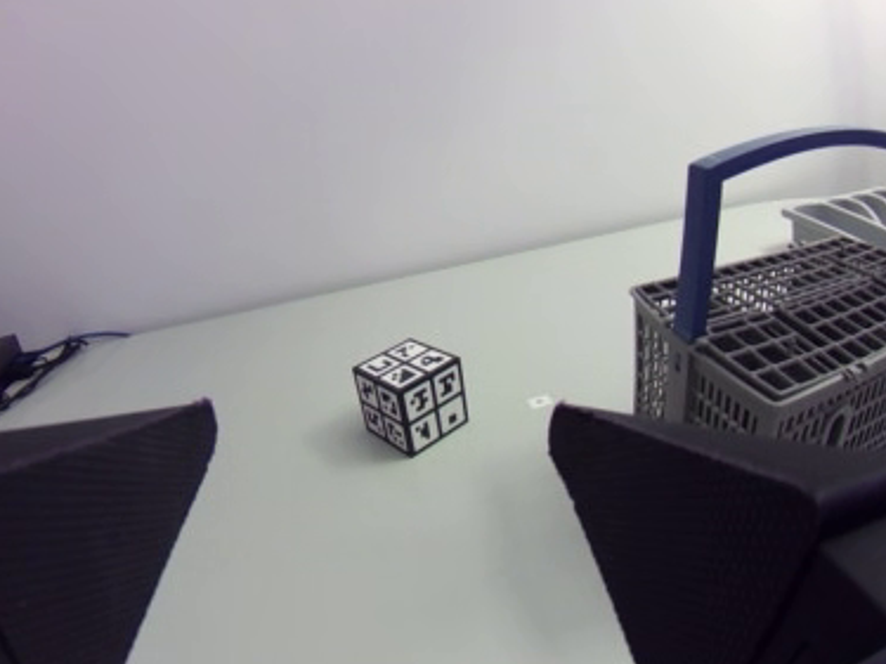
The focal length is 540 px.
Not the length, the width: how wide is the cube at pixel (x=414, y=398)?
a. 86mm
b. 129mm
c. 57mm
a
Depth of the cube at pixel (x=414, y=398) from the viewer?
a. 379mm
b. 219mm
a
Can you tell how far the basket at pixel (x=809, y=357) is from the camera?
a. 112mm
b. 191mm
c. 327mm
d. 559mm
b
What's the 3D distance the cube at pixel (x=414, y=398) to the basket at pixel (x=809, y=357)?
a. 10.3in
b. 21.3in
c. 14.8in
a
